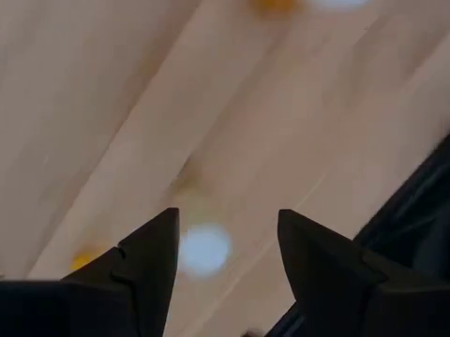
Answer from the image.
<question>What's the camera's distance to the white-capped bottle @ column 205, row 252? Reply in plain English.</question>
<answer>The depth of the white-capped bottle @ column 205, row 252 is 24.2 centimetres.</answer>
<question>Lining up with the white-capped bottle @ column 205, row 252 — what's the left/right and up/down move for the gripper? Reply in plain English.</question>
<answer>The planar move that aligns the end effector with the white-capped bottle @ column 205, row 252 is 1.0 centimetres left and 8.8 centimetres down.</answer>
